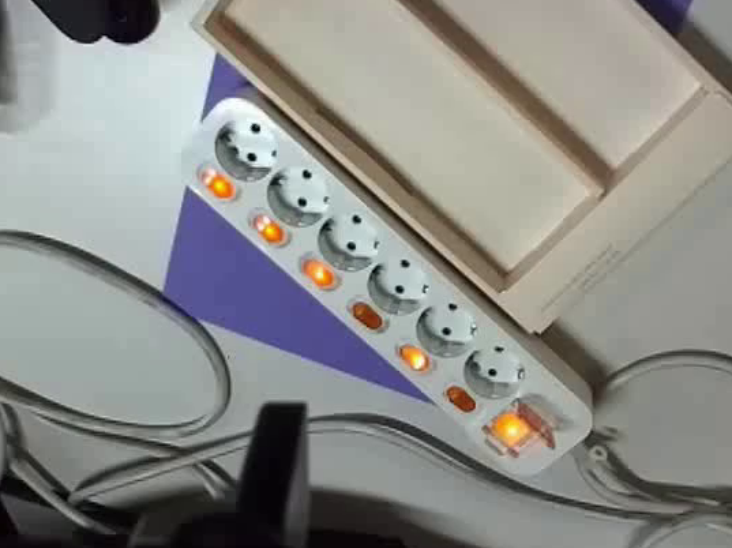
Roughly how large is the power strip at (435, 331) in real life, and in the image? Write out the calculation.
True size ~ 31.3 cm
Endpoints: (204, 121), (567, 451)
Apparent size = sqrt((567 - 204)**2 + (451 - 121)**2) = 491 px
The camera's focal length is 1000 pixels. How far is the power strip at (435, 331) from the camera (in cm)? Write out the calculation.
Depth = focal length * true size / apparent size = 1000 * 31.3 / 491 = 63.7 cm
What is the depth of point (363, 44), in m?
0.602
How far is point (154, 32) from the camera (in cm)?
62.8
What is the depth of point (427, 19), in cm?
58.2
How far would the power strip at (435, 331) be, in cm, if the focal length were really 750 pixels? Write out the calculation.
Depth = focal length * true size / apparent size = 750 * 31.3 / 491 = 47.8 cm
